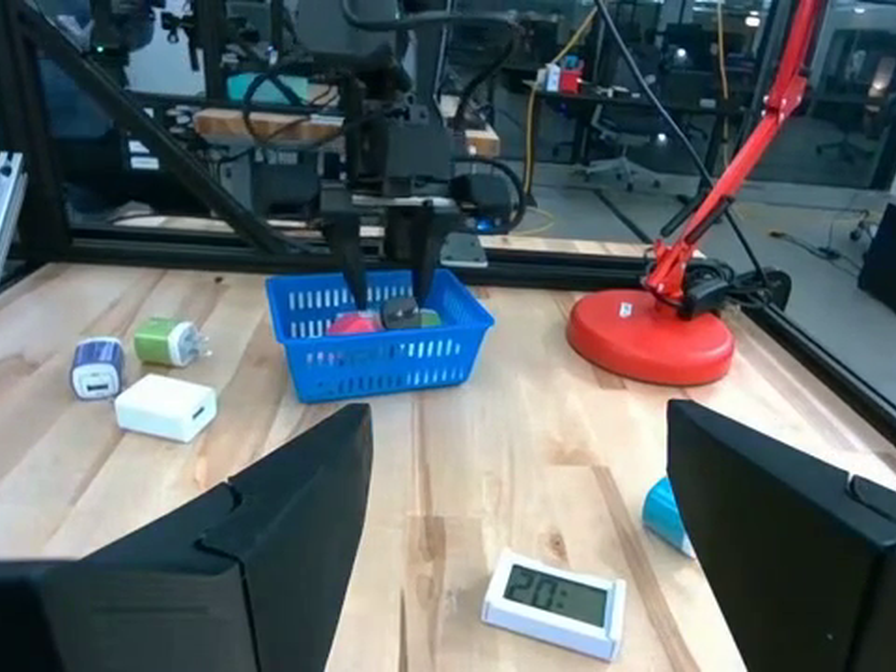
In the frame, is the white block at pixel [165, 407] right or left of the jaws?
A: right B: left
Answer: B
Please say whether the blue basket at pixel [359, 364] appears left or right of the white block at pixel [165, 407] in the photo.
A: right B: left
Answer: A
